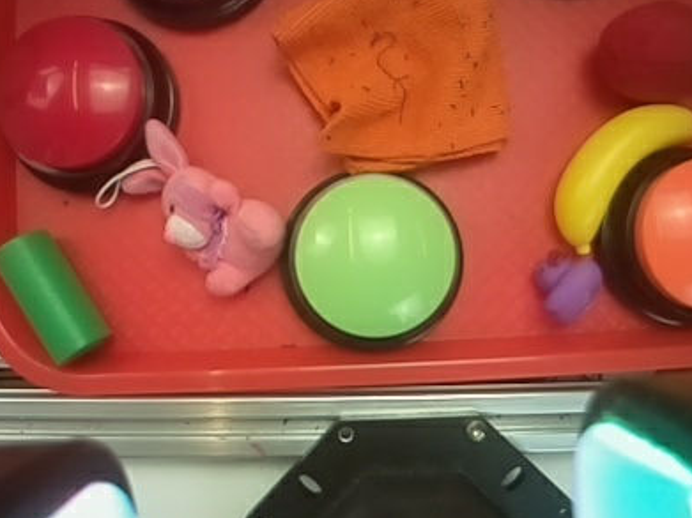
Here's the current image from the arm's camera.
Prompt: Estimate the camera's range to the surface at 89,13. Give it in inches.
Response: 11.8 inches

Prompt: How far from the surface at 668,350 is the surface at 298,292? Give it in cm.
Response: 17.9 centimeters

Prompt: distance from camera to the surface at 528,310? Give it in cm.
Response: 28.5 centimeters

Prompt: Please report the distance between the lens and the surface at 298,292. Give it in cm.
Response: 26.7 centimeters

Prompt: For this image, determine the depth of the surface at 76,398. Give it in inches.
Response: 11.3 inches

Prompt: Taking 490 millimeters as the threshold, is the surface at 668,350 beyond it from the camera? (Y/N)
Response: N

